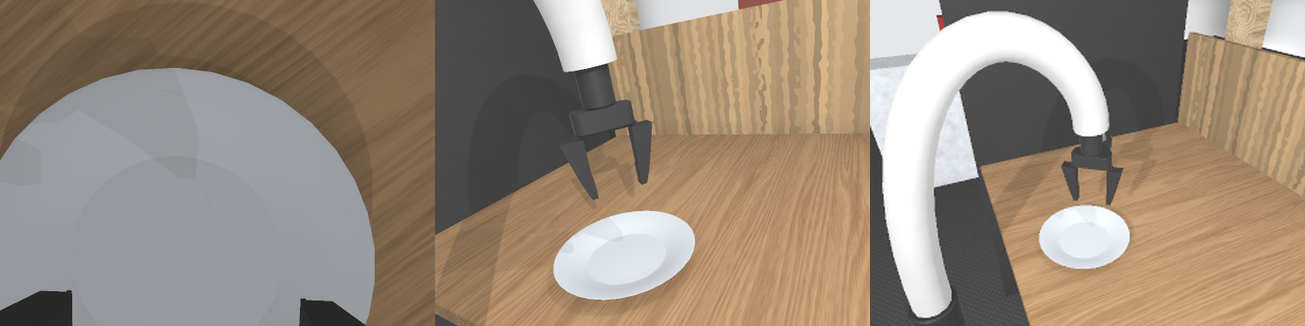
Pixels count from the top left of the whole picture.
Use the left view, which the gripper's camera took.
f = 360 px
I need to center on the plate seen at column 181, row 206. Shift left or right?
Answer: left
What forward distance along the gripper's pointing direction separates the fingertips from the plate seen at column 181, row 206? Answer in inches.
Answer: 3.9 in
